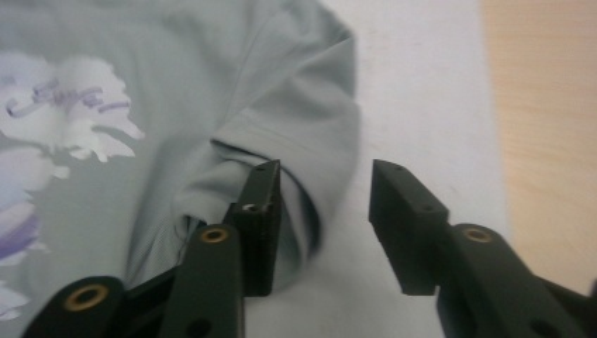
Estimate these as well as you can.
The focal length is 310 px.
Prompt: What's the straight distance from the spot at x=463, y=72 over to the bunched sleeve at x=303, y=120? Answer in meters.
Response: 0.102m.

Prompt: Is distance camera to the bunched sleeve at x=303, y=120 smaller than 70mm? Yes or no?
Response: No.

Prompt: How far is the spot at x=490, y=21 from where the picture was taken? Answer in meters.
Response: 0.230m.

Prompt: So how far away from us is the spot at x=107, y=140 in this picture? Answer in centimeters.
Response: 16.3cm.

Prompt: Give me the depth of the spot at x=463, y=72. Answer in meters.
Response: 0.179m.

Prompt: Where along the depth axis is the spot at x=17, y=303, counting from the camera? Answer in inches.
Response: 4.0in.

